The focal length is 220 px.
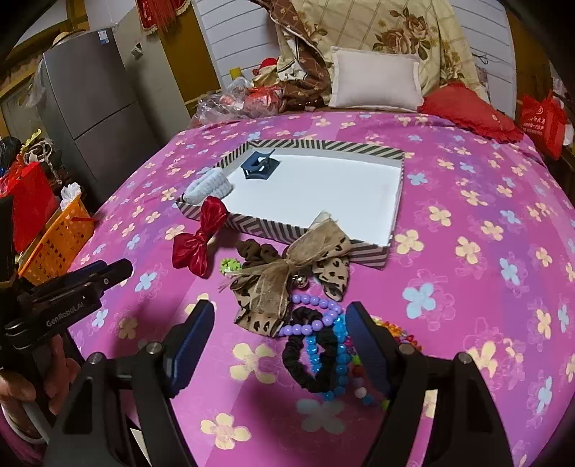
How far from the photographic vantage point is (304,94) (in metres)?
0.759

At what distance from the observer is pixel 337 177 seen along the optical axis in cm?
33.9

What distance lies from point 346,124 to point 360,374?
56.3 cm

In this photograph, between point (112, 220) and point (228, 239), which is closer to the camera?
point (228, 239)

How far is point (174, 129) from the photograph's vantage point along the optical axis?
1466mm

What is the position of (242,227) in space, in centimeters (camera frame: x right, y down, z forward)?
(-4.6, -2.4, 29.0)

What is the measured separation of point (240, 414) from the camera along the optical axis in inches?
5.80

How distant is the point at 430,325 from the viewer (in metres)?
0.157

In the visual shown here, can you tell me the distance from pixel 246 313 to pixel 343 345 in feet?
0.294

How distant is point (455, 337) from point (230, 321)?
0.225 m

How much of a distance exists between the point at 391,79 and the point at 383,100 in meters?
0.124

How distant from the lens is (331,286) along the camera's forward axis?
202 millimetres

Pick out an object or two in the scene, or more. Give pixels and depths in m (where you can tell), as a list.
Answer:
- orange basket (61, 241)
- white pillow (376, 77): 0.648 m
- black scrunchie (316, 359)
- brown scrunchie (259, 253): 0.237 m
- striped box (288, 230): 0.241 m
- red cushion (471, 115)

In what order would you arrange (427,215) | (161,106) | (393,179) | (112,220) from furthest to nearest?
(161,106) > (112,220) > (393,179) > (427,215)

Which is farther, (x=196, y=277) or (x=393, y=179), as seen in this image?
(x=393, y=179)

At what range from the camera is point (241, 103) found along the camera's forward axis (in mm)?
880

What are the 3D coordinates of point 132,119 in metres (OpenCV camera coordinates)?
(-0.951, -0.836, 1.037)

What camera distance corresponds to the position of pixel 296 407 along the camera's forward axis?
14.4 centimetres
